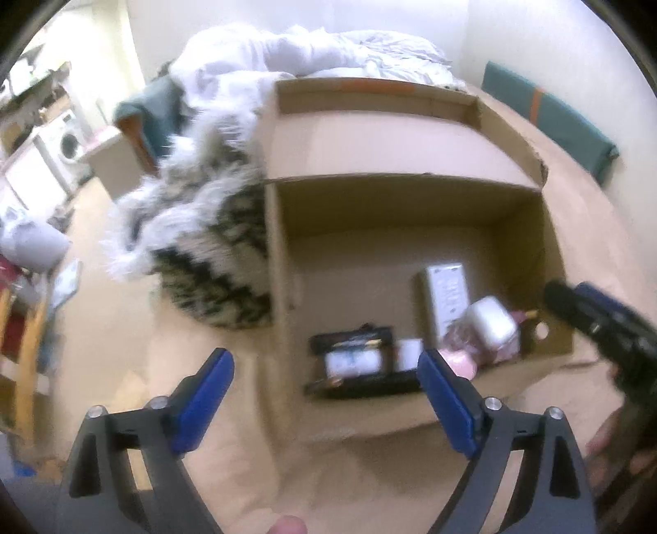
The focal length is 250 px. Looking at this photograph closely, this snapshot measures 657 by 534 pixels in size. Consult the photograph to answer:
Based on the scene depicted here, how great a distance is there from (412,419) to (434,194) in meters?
0.186

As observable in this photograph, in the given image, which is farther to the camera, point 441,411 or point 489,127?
point 489,127

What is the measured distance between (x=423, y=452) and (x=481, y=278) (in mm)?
207

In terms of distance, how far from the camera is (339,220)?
244 mm

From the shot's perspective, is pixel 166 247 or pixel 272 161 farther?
pixel 166 247

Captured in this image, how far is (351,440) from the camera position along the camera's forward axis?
0.671 feet

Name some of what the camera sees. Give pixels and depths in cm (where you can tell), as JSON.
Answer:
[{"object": "furry black-and-white throw", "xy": [205, 255], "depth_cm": 22.8}, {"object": "white pill bottle", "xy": [353, 362], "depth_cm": 22.2}, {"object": "white earbud case", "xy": [491, 327], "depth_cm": 20.5}, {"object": "open cardboard box", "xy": [283, 263]}, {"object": "black-and-gold battery", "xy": [357, 341], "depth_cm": 23.5}, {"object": "white remote", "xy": [448, 294], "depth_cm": 24.2}]

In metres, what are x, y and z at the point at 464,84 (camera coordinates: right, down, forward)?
(0.738, -1.031, 0.891)

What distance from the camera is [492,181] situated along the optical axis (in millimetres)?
183

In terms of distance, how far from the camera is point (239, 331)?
0.265 meters

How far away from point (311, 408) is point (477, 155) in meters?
0.301

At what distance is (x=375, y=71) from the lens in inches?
27.45

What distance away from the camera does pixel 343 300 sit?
0.851ft

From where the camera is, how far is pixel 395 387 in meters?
0.207

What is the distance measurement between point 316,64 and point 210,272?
789 millimetres

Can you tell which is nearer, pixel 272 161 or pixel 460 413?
pixel 460 413

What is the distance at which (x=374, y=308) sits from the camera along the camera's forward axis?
0.258m

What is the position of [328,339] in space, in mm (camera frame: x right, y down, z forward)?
(3, 58, 239)
